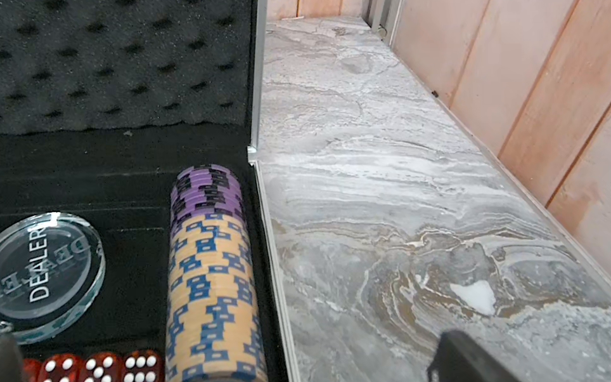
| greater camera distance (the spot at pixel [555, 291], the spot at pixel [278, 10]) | the spot at pixel [278, 10] |
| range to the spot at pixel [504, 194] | 31cm |
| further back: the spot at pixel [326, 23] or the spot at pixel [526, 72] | the spot at pixel [326, 23] |
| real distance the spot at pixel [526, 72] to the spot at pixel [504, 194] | 14cm |
